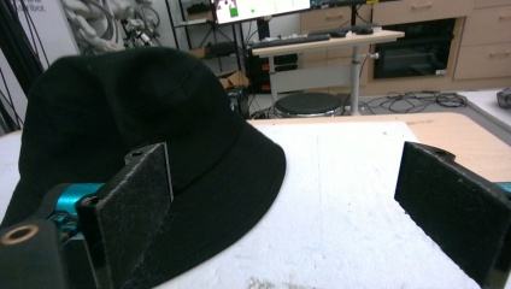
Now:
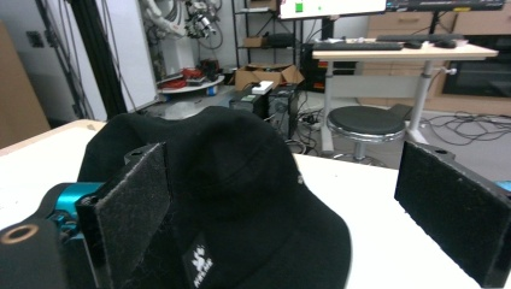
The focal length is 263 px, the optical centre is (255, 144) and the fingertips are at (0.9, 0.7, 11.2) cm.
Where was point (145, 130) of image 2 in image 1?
[85, 63]
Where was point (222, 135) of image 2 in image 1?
[154, 63]
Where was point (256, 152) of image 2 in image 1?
[187, 77]
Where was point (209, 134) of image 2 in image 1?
[140, 61]
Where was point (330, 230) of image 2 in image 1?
[264, 147]
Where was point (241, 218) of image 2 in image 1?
[183, 135]
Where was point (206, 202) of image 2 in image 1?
[149, 121]
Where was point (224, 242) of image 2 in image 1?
[171, 154]
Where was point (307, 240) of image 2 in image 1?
[245, 153]
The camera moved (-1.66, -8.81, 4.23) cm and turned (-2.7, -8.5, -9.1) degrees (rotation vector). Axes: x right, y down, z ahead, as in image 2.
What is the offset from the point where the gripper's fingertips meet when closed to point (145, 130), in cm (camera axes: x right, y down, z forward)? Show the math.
Same point in image 1: (85, 63)
Lens distortion: small
Corrected for the turn = (85, 63) rotated by (2.7, 8.5, 9.1) degrees = (148, 34)
Shift in y = 34 - 130 = -96 px
Pixels from centre = 34 - 144 = -110 px
Depth = (focal length * move down - pixels from centre * move ahead) / shift = (263 * (-8.81) - (-110) * 4.23) / (-96) = (-2317.03 - (-465.3)) / (-96) = -1851.73 / (-96) = 19.3 cm
Right of the camera = (x - centre x) * depth / focal length = (145 - 255) * 19.3 / 263 = -8.1 cm
Down from the camera = (y - centre y) * depth / focal length = (130 - 144) * 19.3 / 263 = -1.0 cm
Offset = (right, down, depth) - fingertips = (-8.1, -1.0, 19.3) - (0.9, 0.7, 11.2) = (-9.0, -1.7, 8.1) cm
Would the fingertips close on that exact spot? no
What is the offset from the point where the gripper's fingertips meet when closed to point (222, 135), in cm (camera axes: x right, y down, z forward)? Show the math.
Same point in image 1: (154, 63)
Lens distortion: small
Corrected for the turn = (154, 63) rotated by (2.7, 8.5, 9.1) degrees = (210, 41)
Shift in y = 41 - 135 = -94 px
Pixels from centre = 41 - 144 = -103 px
Depth = (focal length * move down - pixels from centre * move ahead) / shift = (263 * (-8.81) - (-103) * 4.23) / (-94) = (-2317.03 - (-435.69)) / (-94) = -1881.34 / (-94) = 20.0 cm
Right of the camera = (x - centre x) * depth / focal length = (222 - 255) * 20.0 / 263 = -2.5 cm
Down from the camera = (y - centre y) * depth / focal length = (135 - 144) * 20.0 / 263 = -0.7 cm
Offset = (right, down, depth) - fingertips = (-2.5, -0.7, 20.0) - (0.9, 0.7, 11.2) = (-3.4, -1.4, 8.8) cm
Would the fingertips close on that exact spot? no
